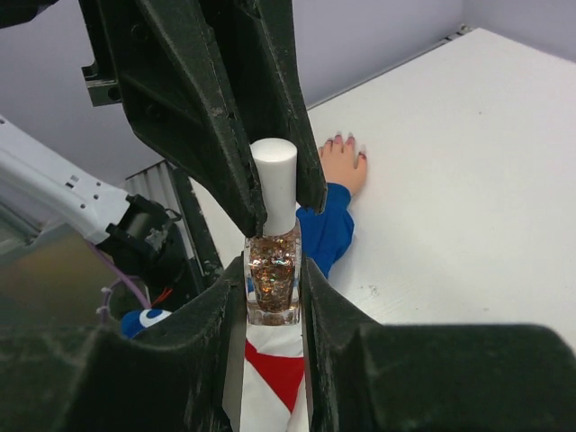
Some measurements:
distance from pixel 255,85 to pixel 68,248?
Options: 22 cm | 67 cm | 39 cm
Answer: 67 cm
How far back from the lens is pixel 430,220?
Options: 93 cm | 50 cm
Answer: 50 cm
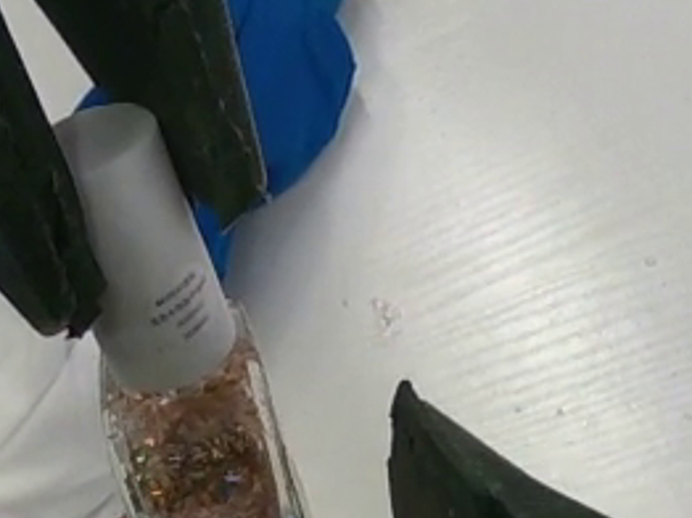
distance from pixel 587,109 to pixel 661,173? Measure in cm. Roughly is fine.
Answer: 4 cm
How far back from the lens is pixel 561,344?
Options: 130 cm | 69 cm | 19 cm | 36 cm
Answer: 36 cm
